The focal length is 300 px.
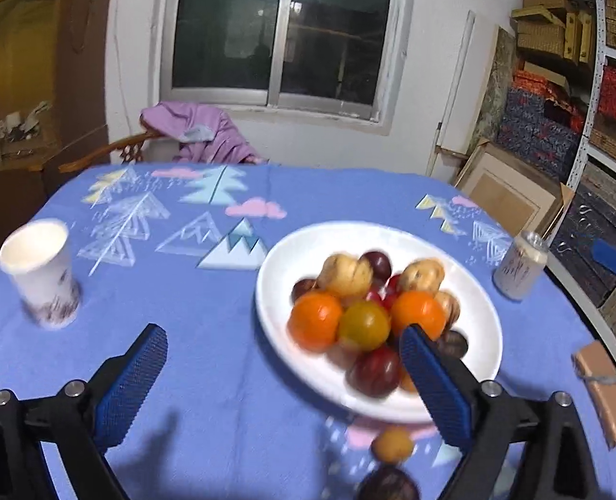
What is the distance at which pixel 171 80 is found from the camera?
1.156 m

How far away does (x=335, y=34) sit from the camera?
3.807 ft

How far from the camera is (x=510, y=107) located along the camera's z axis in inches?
47.70

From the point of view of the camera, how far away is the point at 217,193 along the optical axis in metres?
0.448

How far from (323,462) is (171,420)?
0.375 feet

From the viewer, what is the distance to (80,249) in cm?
29.2

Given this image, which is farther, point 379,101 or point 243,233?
point 379,101

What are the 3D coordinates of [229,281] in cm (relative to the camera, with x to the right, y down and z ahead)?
(-8.3, 3.3, 30.3)

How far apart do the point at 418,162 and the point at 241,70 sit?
103.9cm

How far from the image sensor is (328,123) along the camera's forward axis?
1313 millimetres

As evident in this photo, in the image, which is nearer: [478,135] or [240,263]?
[240,263]

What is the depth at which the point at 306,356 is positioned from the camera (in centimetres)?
22.7

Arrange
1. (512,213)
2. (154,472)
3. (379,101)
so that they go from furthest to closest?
(379,101)
(512,213)
(154,472)

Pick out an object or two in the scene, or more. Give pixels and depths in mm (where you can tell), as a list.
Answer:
- paper cup [43, 274]: 164 mm
- purple garment [201, 133]: 939 mm
- drink can [520, 266]: 331 mm
- brown flat box [606, 396]
- white plate [287, 257]: 311 mm
- yellow-green fruit [364, 325]: 199 mm

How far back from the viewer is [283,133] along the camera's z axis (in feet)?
4.287

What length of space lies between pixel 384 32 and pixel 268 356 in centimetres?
156.8

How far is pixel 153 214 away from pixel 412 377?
39.4 cm

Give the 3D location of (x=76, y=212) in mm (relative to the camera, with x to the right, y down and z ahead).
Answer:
(-353, -58, 348)
